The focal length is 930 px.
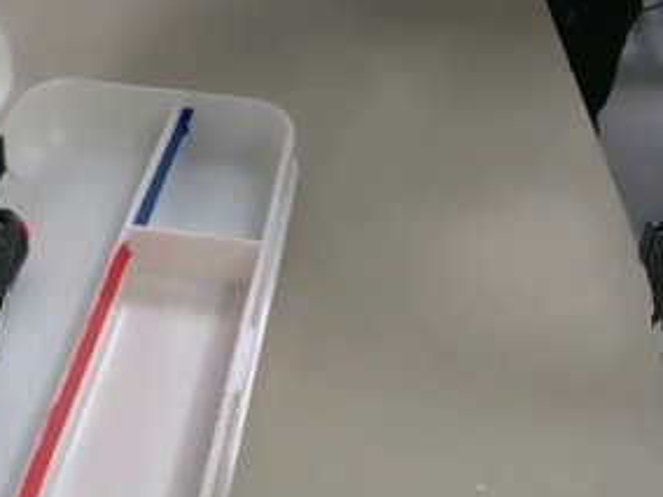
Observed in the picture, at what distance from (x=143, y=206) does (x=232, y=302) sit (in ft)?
0.128

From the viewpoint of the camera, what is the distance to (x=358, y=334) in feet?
0.775

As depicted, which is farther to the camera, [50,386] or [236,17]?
[236,17]

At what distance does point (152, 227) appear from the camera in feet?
0.798

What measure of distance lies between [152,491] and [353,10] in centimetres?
21.1

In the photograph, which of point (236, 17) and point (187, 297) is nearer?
point (187, 297)

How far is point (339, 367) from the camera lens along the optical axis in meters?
0.228

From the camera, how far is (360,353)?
0.232 metres

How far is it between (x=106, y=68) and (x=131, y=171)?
5.6cm

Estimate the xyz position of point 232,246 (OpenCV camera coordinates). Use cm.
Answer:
(-2.6, -0.1, 24.2)

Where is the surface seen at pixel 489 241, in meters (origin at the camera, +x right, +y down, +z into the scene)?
(0.044, -0.002, 0.265)

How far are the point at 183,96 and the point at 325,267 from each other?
74 millimetres

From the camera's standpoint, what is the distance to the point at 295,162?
0.282 meters

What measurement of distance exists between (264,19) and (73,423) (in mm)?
183

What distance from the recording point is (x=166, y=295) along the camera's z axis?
24.2cm

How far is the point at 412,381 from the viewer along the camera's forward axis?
0.226m

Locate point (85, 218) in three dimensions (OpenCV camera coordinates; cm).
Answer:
(-7.0, -0.9, 26.0)

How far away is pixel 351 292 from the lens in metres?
0.247

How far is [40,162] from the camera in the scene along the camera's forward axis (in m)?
0.275

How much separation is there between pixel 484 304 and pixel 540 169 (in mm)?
63
